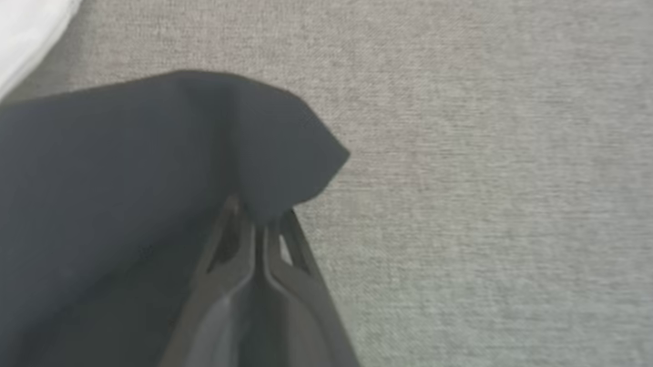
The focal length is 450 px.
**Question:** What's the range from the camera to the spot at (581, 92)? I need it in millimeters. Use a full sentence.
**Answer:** Seen from the camera, the spot at (581, 92) lies at a depth of 158 millimeters.

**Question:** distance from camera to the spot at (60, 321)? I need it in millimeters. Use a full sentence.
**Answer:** Along the camera's viewing axis, the spot at (60, 321) is 109 millimeters out.

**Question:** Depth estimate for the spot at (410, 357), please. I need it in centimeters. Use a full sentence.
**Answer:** The estimated depth of the spot at (410, 357) from the camera is 12.5 centimeters.

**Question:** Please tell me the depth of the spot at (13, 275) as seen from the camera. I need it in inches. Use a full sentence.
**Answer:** The camera is separated from the spot at (13, 275) by 4.1 inches.

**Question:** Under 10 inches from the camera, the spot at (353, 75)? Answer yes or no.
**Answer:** Yes

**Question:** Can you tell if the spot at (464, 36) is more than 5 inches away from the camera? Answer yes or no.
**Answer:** Yes

